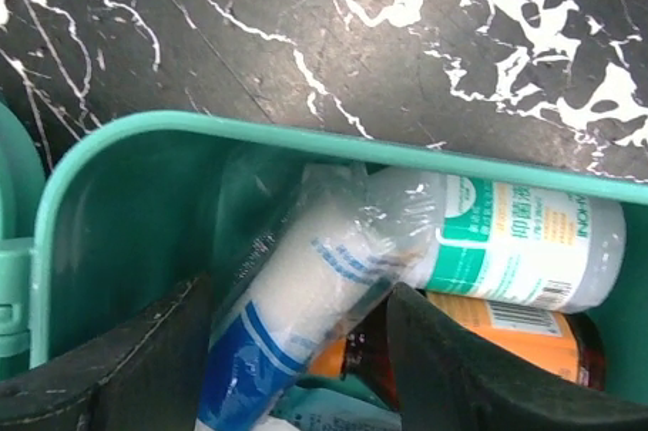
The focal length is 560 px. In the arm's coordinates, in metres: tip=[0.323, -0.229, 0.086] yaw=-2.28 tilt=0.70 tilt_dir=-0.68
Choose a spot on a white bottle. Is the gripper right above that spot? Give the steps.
White bottle: at (527, 245)
Where the gripper would land: (296, 294)
Error right in the picture ≈ 0.067 m
Error up in the picture ≈ 0.010 m
Picture right, in the arm's axes = (cos(yaw), sin(yaw)) = (cos(-2.28), sin(-2.28)) = (-0.651, -0.759)
Picture up, in the arm's axes = (-sin(yaw), cos(yaw)) = (0.759, -0.651)
Move = error right × picture right + error up × picture up = 0.067 × (-0.651, -0.759) + 0.010 × (0.759, -0.651) = (-0.036, -0.057) m
Target = tip + move = (0.323, -0.229) + (-0.036, -0.057) = (0.287, -0.286) m
Distance to move = √((-0.036)² + (-0.057)²) = 0.067 m
Lined up (within 0.02 m)? 0.067 ≥ 0.02, so no
